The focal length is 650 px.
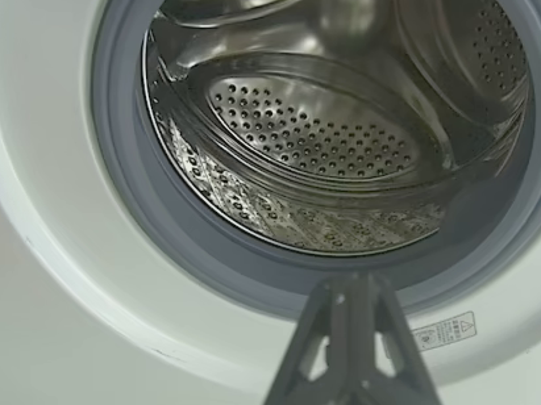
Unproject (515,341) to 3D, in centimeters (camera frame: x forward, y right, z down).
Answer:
(52.5, 20.7, 11.9)

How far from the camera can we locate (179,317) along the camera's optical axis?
1.897 ft

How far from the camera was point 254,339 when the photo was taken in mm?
579

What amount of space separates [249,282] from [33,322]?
190 mm

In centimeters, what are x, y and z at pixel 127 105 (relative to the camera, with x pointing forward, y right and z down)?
(49.1, -10.2, -6.8)

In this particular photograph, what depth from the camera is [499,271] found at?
504 millimetres

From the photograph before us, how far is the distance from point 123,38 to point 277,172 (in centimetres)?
16.4

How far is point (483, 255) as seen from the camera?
0.499 m

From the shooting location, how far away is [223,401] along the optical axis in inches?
23.45

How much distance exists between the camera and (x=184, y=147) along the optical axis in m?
0.542

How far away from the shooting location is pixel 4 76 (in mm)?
491

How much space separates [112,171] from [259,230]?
0.133m

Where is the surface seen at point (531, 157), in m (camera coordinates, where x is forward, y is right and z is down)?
(0.457, 0.189, -0.033)

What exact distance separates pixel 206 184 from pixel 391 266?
0.557 feet

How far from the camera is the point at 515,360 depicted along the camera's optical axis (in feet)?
1.715

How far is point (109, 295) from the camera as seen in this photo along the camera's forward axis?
0.574m

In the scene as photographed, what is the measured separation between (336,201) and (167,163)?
0.146 meters

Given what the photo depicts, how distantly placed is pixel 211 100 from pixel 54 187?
13.8cm
